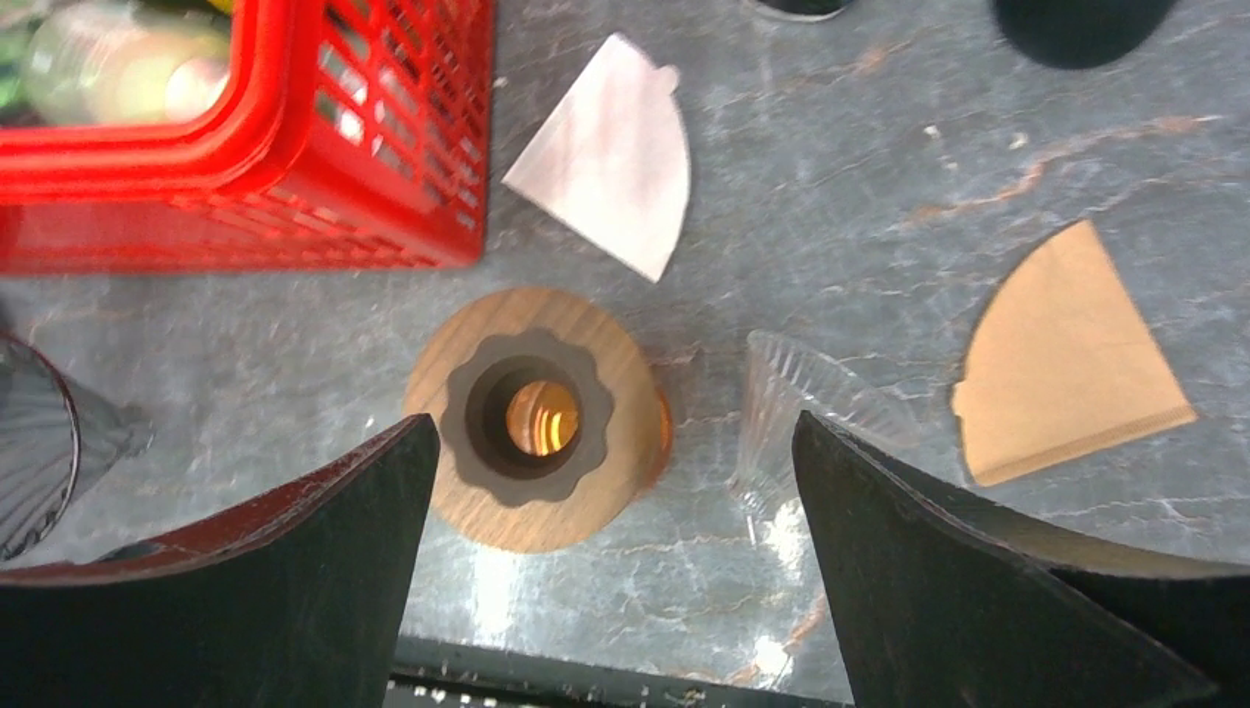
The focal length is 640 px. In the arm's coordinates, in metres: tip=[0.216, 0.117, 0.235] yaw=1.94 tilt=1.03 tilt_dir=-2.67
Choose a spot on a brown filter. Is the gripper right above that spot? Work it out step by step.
Brown filter: at (1062, 362)
Spot straight below the gripper: (656, 434)
Gap right in the picture ≈ 0.204 m
Gap up in the picture ≈ 0.038 m
Picture right, in the arm's axes = (cos(yaw), sin(yaw)) = (cos(1.94), sin(1.94)) = (-0.361, 0.933)
Picture up, in the arm's axes = (-sin(yaw), cos(yaw)) = (-0.933, -0.361)
Move = gap right × picture right + gap up × picture up = 0.204 × (-0.361, 0.933) + 0.038 × (-0.933, -0.361) = (-0.109, 0.177) m
New position = tip + move = (0.216, 0.117) + (-0.109, 0.177) = (0.107, 0.294) m
Distance to move = √((-0.109)² + 0.177²) = 0.208 m
Lined up (within 0.02 m)? 0.208 ≥ 0.02, so no
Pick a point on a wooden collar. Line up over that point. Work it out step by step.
Wooden collar: at (538, 421)
Spot straight below the gripper: (656, 434)
Gap right in the picture ≈ -0.051 m
Gap up in the picture ≈ 0.007 m
Picture right, in the arm's axes = (cos(yaw), sin(yaw)) = (cos(1.94), sin(1.94)) = (-0.361, 0.933)
Picture up, in the arm's axes = (-sin(yaw), cos(yaw)) = (-0.933, -0.361)
Move = gap right × picture right + gap up × picture up = -0.051 × (-0.361, 0.933) + 0.007 × (-0.933, -0.361) = (0.012, -0.050) m
New position = tip + move = (0.216, 0.117) + (0.012, -0.050) = (0.228, 0.067) m
Distance to move = √(0.012² + (-0.050)²) = 0.051 m
Lined up already (within 0.02 m)? 0.051 ≥ 0.02, so no
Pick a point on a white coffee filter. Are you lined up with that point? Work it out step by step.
White coffee filter: at (612, 155)
Spot straight below the gripper: (656, 434)
Gap right in the picture ≈ -0.040 m
Gap up in the picture ≈ 0.173 m
Picture right, in the arm's axes = (cos(yaw), sin(yaw)) = (cos(1.94), sin(1.94)) = (-0.361, 0.933)
Picture up, in the arm's axes = (-sin(yaw), cos(yaw)) = (-0.933, -0.361)
Move = gap right × picture right + gap up × picture up = -0.040 × (-0.361, 0.933) + 0.173 × (-0.933, -0.361) = (-0.147, -0.100) m
New position = tip + move = (0.216, 0.117) + (-0.147, -0.100) = (0.069, 0.017) m
Distance to move = √((-0.147)² + (-0.100)²) = 0.178 m
Lined up (within 0.02 m)? 0.178 ≥ 0.02, so no
